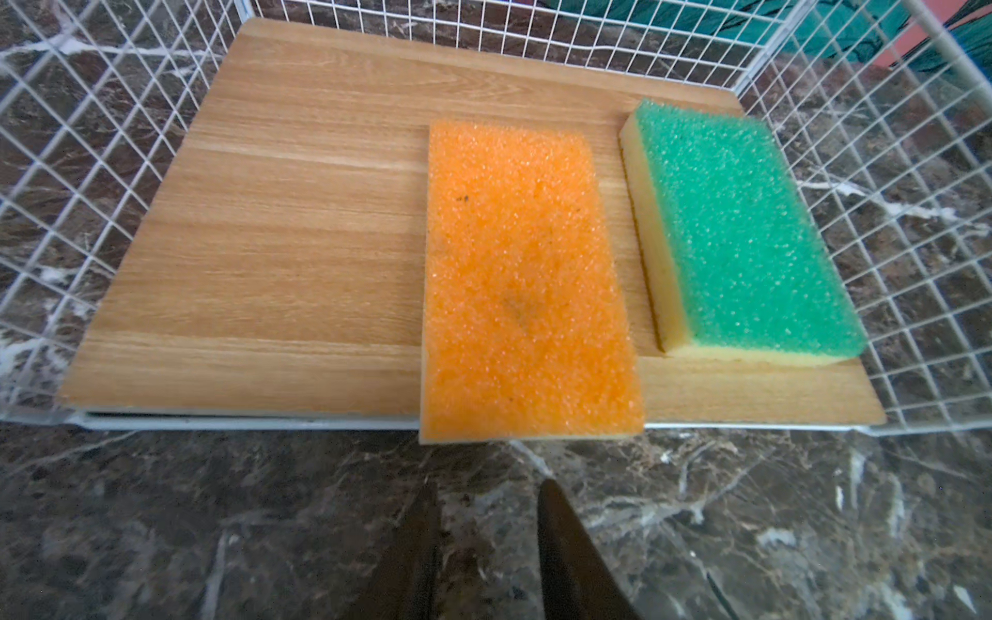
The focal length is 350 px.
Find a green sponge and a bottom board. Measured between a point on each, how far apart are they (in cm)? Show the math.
Green sponge: at (741, 236), depth ≈ 14.3 cm
Bottom board: at (279, 242), depth ≈ 13.4 cm
Gap in the image plane ≈ 18.4 cm
Depth gap = 14.3 − 13.4 = 0.9 cm
Straight-line distance = √(gap in the image plane² + depth gap²) = √(18.4² + 0.9²) = 18.4 cm
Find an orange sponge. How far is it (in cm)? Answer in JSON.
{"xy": [526, 278], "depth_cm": 12.0}
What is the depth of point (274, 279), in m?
0.13
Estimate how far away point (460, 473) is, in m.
0.12
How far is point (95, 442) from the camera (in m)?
0.11
